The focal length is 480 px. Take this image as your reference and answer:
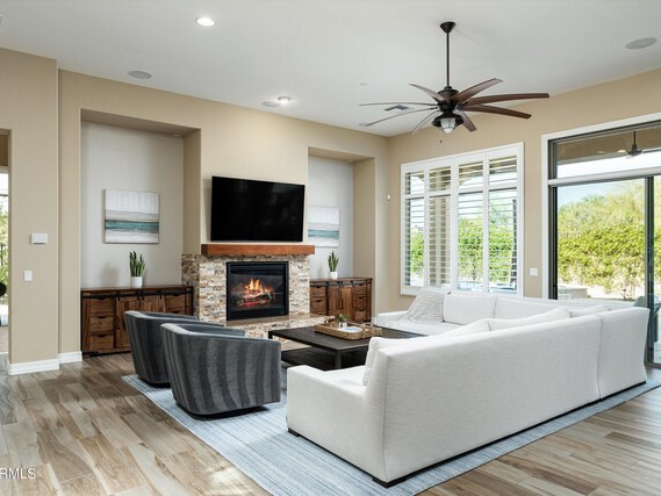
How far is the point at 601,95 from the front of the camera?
6.22 metres

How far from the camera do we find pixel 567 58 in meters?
5.44

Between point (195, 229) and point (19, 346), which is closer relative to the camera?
point (19, 346)

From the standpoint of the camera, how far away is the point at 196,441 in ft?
11.1

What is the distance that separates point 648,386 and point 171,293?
5.73m

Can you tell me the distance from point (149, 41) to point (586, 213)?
18.9 ft

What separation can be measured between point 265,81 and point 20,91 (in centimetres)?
276

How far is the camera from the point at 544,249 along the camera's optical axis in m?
6.79

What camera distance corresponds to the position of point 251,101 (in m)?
7.00

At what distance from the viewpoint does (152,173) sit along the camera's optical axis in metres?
7.08

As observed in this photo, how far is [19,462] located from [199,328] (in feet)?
5.59

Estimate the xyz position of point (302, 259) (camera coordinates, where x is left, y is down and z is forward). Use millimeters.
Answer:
(461, 192, 7924)

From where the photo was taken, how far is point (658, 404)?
4.34m

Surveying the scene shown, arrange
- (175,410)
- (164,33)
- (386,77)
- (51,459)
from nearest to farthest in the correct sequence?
(51,459), (175,410), (164,33), (386,77)

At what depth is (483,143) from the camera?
7.54 meters

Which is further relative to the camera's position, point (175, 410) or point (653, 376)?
point (653, 376)

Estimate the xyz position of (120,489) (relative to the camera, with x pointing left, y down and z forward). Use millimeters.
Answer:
(1194, 1371, 2713)

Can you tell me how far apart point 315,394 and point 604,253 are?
4.87m

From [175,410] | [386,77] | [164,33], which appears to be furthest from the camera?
[386,77]

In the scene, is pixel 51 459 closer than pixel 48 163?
Yes

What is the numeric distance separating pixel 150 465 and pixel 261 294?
450cm

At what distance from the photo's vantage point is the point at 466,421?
309cm

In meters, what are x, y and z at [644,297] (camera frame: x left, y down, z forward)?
(-3.82, 0.61, 5.90)
